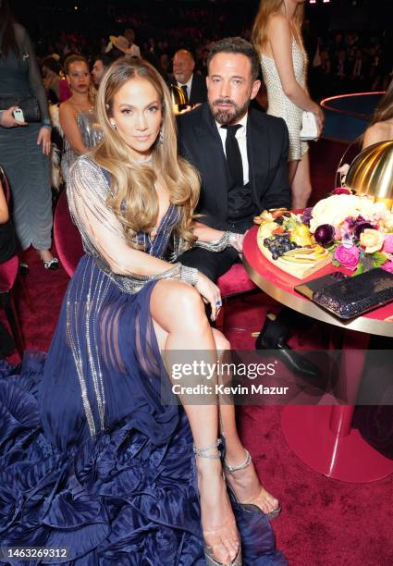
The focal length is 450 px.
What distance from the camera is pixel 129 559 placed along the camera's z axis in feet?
4.95

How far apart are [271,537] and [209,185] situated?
5.32ft

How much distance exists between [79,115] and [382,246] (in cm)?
268

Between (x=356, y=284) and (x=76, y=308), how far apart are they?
1.06 metres

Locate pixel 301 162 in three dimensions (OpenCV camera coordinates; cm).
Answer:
(78, -89, 329)

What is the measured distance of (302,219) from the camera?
1.86 m

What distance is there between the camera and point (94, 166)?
174cm

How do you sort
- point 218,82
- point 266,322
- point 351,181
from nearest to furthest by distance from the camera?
point 351,181, point 218,82, point 266,322

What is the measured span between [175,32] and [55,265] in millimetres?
15015

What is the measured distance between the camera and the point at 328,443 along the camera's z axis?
2072 millimetres

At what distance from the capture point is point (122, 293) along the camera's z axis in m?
1.85

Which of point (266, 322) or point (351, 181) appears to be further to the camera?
point (266, 322)

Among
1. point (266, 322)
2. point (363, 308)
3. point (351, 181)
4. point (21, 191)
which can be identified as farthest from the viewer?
point (21, 191)

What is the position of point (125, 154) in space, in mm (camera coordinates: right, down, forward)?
(-286, -515, 1794)

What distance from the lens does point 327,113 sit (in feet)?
31.0

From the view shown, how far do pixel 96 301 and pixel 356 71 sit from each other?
533 inches

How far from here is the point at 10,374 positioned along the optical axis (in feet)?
7.00

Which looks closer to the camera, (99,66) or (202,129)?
(202,129)

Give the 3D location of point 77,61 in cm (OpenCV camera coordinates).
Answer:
(-93, -173, 348)

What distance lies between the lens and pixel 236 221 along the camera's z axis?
2.46m

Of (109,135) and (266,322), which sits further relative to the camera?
(266,322)

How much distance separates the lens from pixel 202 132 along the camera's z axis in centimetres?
233

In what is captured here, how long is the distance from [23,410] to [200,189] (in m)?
1.33
